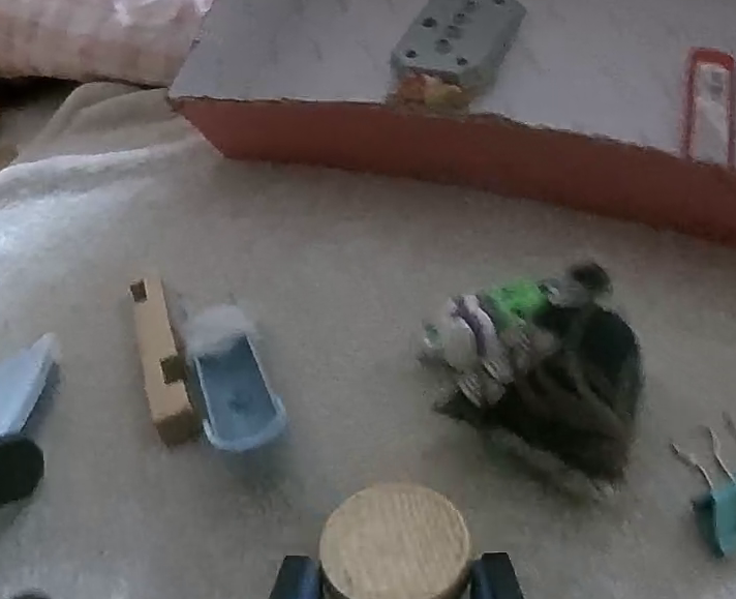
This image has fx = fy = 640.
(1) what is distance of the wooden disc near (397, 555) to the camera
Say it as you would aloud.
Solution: Twelve centimetres.
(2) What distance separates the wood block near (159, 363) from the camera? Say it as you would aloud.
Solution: Eighteen centimetres.
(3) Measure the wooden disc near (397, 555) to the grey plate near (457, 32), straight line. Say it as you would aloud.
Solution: Twenty-three centimetres.
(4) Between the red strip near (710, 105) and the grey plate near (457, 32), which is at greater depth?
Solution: The grey plate.
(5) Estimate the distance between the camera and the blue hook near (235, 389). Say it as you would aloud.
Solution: Sixteen centimetres.
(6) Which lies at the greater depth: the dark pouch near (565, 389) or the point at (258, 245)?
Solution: The point at (258, 245).
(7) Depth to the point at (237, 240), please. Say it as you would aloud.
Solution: Twenty-four centimetres.
